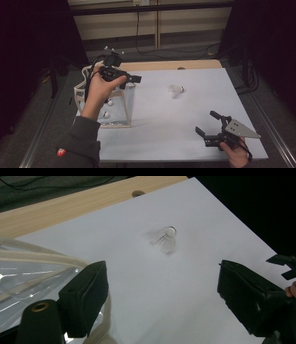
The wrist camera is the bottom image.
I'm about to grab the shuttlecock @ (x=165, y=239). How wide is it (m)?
0.075 metres
